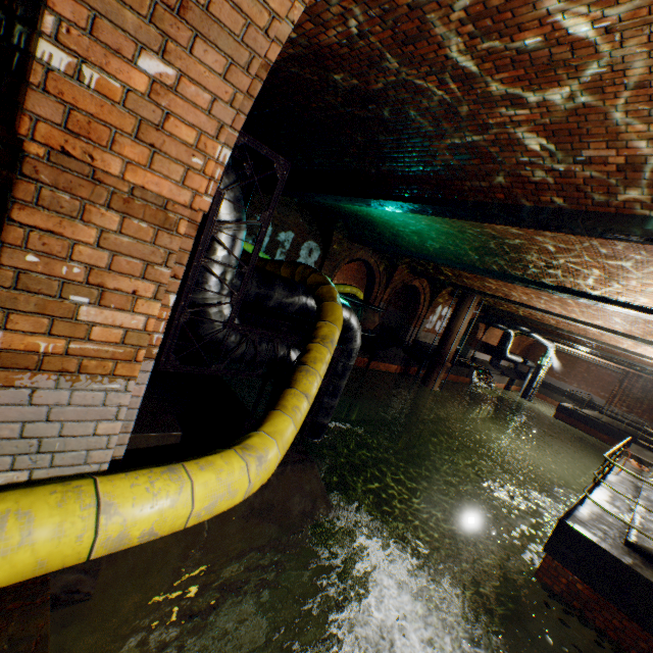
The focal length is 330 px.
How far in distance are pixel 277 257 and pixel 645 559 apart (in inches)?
525

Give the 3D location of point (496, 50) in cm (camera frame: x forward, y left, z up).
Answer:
(284, -148, 240)

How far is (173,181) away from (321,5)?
2.66 m

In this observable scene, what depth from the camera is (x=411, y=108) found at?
4.13 metres

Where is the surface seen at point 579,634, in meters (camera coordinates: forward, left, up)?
(5.45, -4.21, -5.13)

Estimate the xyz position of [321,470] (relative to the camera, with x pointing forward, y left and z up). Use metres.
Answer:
(13.69, 0.19, -6.05)

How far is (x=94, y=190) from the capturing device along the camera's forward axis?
146 centimetres

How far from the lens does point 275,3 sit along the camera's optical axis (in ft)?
4.40

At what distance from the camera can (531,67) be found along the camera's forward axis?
288cm

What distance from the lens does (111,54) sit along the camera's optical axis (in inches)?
50.0

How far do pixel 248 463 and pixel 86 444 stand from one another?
3.54ft

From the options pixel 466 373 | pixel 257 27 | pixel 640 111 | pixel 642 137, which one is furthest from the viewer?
pixel 466 373

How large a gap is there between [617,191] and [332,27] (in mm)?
3574

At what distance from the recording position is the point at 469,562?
1163 cm

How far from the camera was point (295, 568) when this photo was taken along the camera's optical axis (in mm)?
2883

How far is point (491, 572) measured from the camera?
446 inches

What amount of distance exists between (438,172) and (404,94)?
1.54 meters

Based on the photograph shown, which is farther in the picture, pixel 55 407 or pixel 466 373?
pixel 466 373

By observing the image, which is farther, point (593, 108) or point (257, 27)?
point (593, 108)

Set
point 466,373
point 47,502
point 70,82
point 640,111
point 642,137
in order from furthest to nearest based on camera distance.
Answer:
point 466,373, point 642,137, point 640,111, point 47,502, point 70,82

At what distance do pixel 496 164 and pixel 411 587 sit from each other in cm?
1120

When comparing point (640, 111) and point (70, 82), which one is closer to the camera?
point (70, 82)

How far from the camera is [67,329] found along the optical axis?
158 cm
